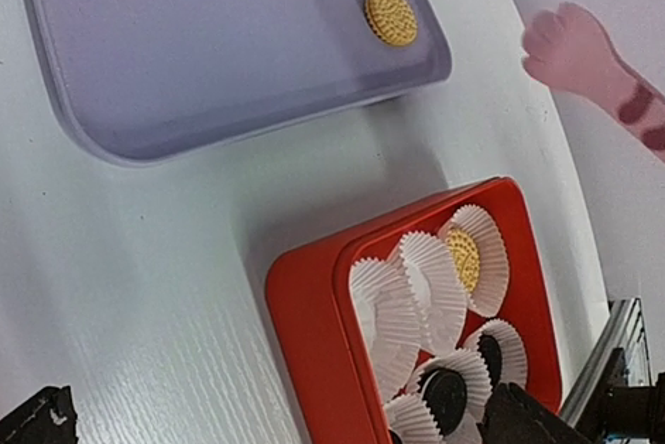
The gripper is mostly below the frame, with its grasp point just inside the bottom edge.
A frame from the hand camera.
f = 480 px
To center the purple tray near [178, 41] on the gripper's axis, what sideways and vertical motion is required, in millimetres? To center the purple tray near [178, 41] on the tool axis, the gripper moves 53 mm left and 47 mm up.
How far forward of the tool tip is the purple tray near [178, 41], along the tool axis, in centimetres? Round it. The axial distance from the jaws to the purple tray near [178, 41] is 18 cm.
